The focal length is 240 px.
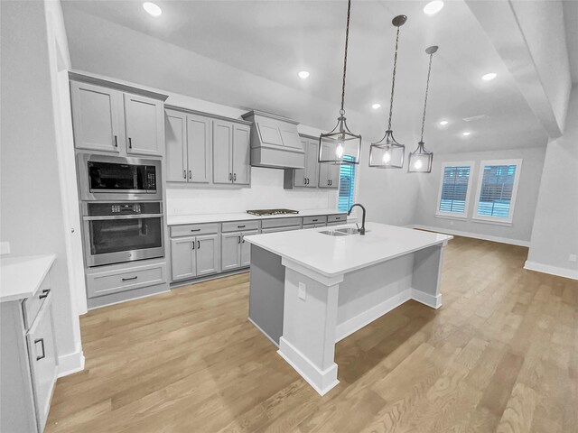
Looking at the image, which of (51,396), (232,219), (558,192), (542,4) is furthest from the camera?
(558,192)

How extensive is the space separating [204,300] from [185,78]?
9.51 ft

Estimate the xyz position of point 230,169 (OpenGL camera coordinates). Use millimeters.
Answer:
(-906, 737, -3775)

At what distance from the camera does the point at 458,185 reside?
7422mm

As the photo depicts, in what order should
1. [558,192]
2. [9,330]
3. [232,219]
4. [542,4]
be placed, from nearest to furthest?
[9,330], [542,4], [232,219], [558,192]

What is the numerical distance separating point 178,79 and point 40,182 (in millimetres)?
2378

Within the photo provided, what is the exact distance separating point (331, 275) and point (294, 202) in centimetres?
365

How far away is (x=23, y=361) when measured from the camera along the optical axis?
3.91ft

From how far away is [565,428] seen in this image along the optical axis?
1507mm

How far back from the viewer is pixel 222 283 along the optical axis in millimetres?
3385

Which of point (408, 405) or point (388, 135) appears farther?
point (388, 135)

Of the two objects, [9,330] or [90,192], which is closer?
[9,330]

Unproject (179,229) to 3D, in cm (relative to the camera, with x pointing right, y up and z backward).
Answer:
(-140, -17, -309)

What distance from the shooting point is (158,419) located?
145 centimetres

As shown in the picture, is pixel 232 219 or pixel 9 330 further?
pixel 232 219

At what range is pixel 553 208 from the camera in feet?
14.1

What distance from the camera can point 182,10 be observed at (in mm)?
2271

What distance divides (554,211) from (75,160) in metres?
7.07

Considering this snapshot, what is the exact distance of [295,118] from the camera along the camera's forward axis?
4.72m

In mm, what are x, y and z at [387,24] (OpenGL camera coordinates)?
(1011, 1962, -2482)

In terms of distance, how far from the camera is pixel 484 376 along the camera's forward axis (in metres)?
1.89

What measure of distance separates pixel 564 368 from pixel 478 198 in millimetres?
6267

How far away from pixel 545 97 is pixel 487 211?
5101 millimetres
